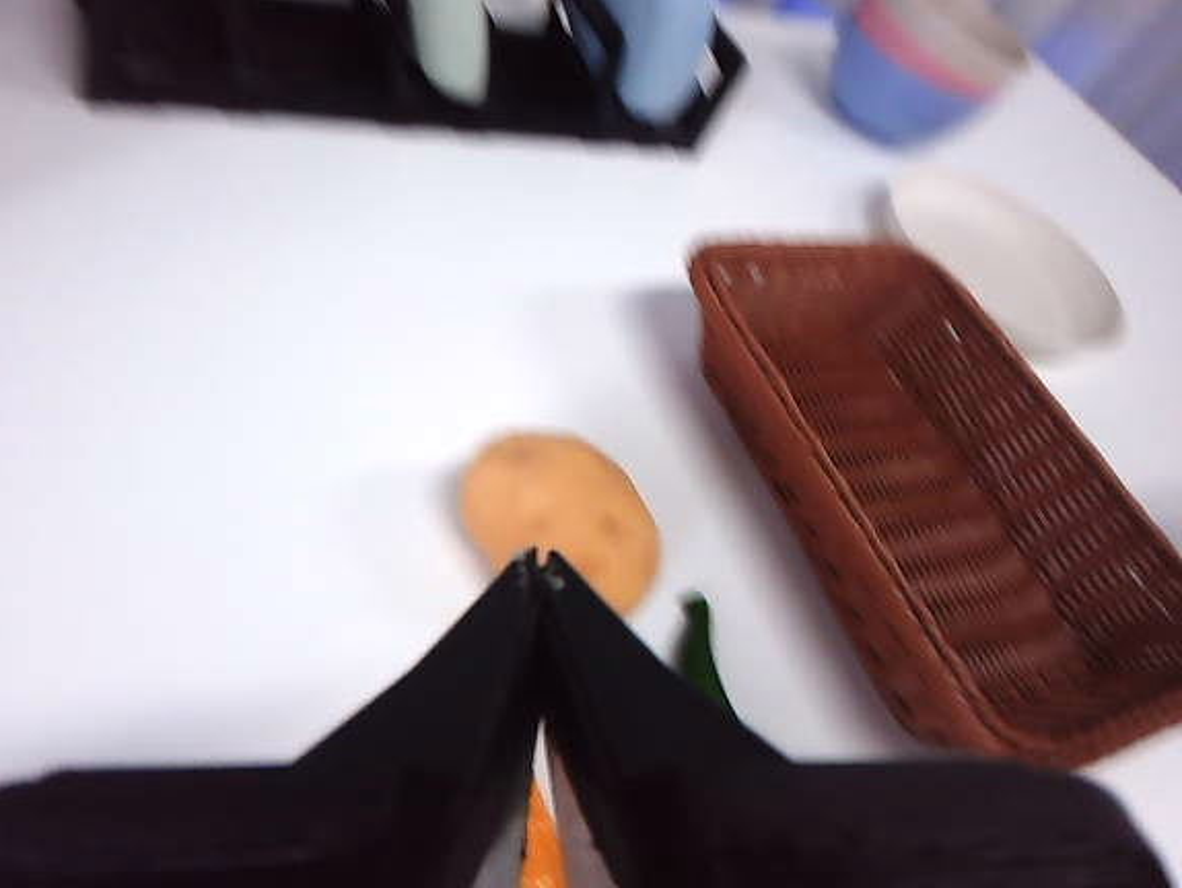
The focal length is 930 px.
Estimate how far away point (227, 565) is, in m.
0.36
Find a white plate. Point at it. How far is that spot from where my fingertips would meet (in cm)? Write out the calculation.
Where the fingertips would meet: pixel (538, 583), depth ≈ 13.3 cm
White plate: pixel (1012, 260), depth ≈ 74.4 cm
Ahead = object depth − fingertip depth = 74.4 − 13.3 = 61.1 cm
Right of the fingertips ≈ 37.5 cm
Down from the fingertips ≈ -13.3 cm
Straight-line distance = √(ahead² + right² + down²) = √(61.1² + 37.5² + (-13.3)²) = 72.9 cm
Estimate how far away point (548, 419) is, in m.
0.46
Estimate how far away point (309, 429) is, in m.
0.41
